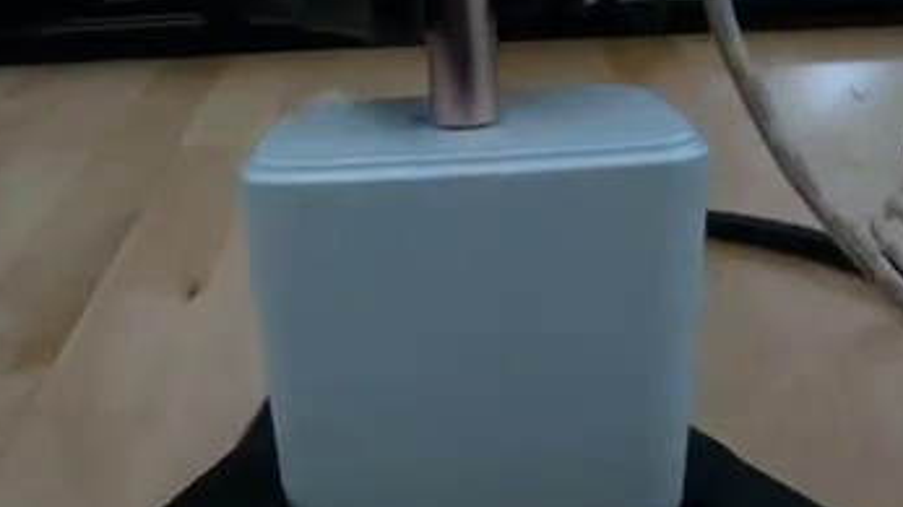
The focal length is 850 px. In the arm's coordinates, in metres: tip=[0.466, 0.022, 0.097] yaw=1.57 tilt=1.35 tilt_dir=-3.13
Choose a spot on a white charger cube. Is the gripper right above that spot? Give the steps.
White charger cube: at (482, 354)
Spot straight below the gripper: (465, 449)
Error right in the picture ≈ 0.000 m
Error up in the picture ≈ -0.023 m, ignoring height (the point only appears above the landing spot because of the viewpoint)
Picture right, in the arm's axes = (cos(yaw), sin(yaw)) = (cos(1.57), sin(1.57)) = (0.001, 1.000)
Picture up, in the arm's axes = (-sin(yaw), cos(yaw)) = (-1.000, 0.001)
Move = error right × picture right + error up × picture up = 0.000 × (0.001, 1.000) + (-0.023) × (-1.000, 0.001) = (0.023, 0.000) m
New position = tip + move = (0.466, 0.022) + (0.023, 0.000) = (0.489, 0.022) m
Length of the move = √(0.023² + 0.000²) = 0.023 m
Lined up (within 0.02 m)? 0.023 ≥ 0.02, so no
